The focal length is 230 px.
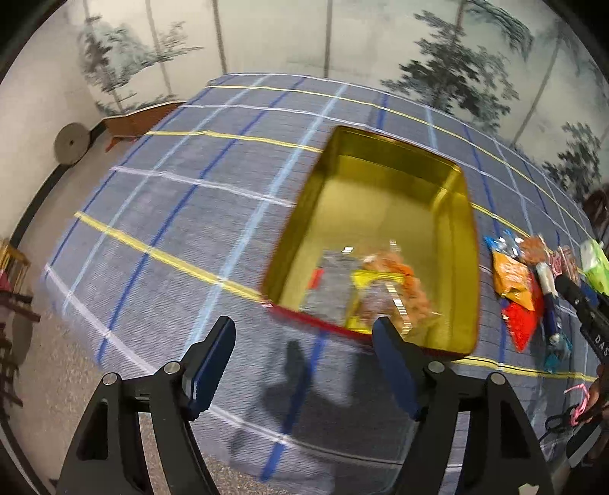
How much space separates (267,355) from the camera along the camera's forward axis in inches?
7.10

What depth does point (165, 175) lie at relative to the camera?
0.931 ft

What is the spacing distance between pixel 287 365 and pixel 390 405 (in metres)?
0.095

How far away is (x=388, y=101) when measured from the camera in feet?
1.361

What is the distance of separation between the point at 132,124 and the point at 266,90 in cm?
159.6

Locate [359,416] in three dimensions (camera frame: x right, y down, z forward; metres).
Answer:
(0.046, 0.129, 0.156)

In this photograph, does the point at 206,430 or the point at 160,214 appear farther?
the point at 160,214

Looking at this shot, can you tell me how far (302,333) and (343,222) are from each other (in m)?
0.124

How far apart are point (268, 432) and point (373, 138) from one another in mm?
329

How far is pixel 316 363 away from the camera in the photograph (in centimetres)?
17.9

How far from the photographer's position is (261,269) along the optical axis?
0.714ft

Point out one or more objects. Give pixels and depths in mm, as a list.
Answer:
- rectangular tin (456,244): 222 mm

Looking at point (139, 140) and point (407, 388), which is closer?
point (407, 388)

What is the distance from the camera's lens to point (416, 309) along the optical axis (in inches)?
7.16

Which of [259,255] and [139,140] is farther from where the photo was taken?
[139,140]

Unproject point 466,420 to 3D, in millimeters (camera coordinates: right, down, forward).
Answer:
(152, 151, 139)

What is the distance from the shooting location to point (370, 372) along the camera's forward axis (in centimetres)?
17.5

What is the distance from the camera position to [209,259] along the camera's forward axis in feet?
0.727
